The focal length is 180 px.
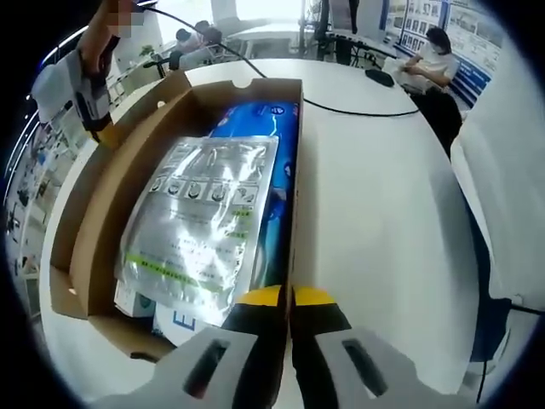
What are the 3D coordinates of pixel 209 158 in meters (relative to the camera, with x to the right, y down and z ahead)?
(-0.068, -0.044, 0.151)

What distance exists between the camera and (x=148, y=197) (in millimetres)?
124

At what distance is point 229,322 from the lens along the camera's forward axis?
0.219ft

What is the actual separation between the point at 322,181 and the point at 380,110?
0.256 meters

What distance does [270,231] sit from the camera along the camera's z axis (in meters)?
0.127

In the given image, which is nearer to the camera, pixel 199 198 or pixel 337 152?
pixel 199 198

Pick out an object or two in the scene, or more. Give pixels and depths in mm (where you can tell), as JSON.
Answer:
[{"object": "white round table", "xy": [383, 213], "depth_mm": 189}, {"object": "brown cardboard shoe box", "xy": [294, 153]}, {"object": "lid", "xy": [94, 196]}, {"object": "person", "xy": [430, 60]}, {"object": "black cable", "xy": [356, 113]}, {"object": "blue package", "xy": [264, 123], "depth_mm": 178}]

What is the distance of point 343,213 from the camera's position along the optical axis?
190 millimetres

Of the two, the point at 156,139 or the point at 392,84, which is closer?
the point at 156,139

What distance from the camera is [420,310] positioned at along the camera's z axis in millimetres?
130

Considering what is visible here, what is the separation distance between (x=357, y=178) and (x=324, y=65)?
48.4cm

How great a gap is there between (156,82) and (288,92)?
759 mm

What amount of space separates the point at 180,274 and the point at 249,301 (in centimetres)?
5.3

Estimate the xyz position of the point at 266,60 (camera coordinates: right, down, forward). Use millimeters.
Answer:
(-58, -495, 462)

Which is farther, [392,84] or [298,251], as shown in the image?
[392,84]

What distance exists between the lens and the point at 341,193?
0.202 metres

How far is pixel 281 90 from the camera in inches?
7.49

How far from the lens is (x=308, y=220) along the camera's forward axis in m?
0.186
